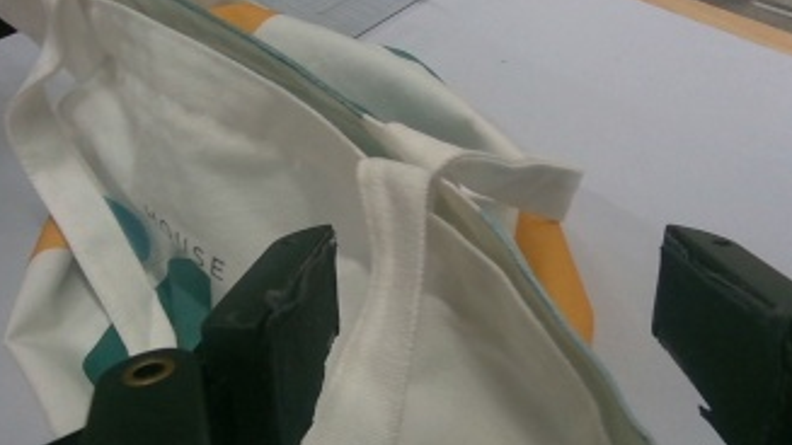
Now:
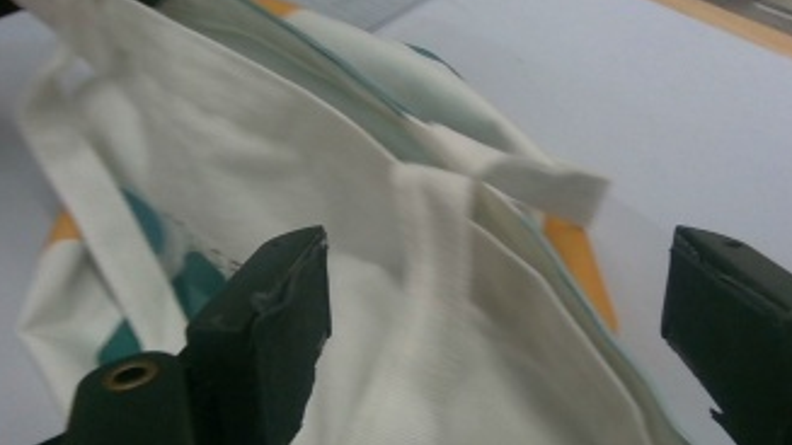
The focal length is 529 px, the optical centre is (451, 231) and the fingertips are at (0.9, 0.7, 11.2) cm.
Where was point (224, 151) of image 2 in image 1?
[207, 149]
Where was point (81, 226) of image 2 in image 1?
[67, 234]
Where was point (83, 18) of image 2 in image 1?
[70, 24]
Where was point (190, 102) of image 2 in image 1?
[174, 102]
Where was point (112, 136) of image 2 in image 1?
[98, 142]
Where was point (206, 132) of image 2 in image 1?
[191, 131]
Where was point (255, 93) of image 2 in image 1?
[237, 92]
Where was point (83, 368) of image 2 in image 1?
[69, 375]
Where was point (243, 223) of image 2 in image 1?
[225, 221]
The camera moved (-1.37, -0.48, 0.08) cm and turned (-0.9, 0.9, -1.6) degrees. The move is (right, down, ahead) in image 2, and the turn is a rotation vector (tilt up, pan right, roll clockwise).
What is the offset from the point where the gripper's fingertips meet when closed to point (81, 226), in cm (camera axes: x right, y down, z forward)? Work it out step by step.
Match in image 1: (67, 234)
Lens distortion: small
With the camera's turn undone = (67, 234) rotated by (0.9, -0.9, 1.6) degrees = (54, 215)
Parallax in x = 54 - 81 = -27 px
Pixels from centre = 54 - 451 = -397 px
Depth = (focal length · move right - pixels from centre · move ahead) / parallax = (529 · (-1.37) - (-397) · 0.08) / (-27) = (-724.73 - (-31.76)) / (-27) = -692.97 / (-27) = 25.7 cm
Right of the camera ≈ -18.2 cm
Down from the camera ≈ -0.3 cm
From the fingertips = (right, down, depth) - fingertips = (-18.2, -0.3, 25.7) - (0.9, 0.7, 11.2) = (-19.1, -1.0, 14.5) cm
If I closed now, would that point be between the fingertips? no
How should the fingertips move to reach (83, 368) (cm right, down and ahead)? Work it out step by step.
Match in image 1: (69, 375)
Lens distortion: small
With the camera's turn undone = (69, 375) rotated by (0.9, -0.9, 1.6) degrees = (54, 357)
Parallax in x = 54 - 83 = -29 px
Pixels from centre = 54 - 451 = -397 px
Depth = (focal length · move right - pixels from centre · move ahead) / parallax = (529 · (-1.37) - (-397) · 0.08) / (-29) = (-724.73 - (-31.76)) / (-29) = -692.97 / (-29) = 23.9 cm
Right of the camera ≈ -16.8 cm
Down from the camera ≈ 6.3 cm
From the fingertips = (right, down, depth) - fingertips = (-16.8, 6.3, 23.9) - (0.9, 0.7, 11.2) = (-17.7, 5.6, 12.7) cm
If I closed now, would that point be between the fingertips? no
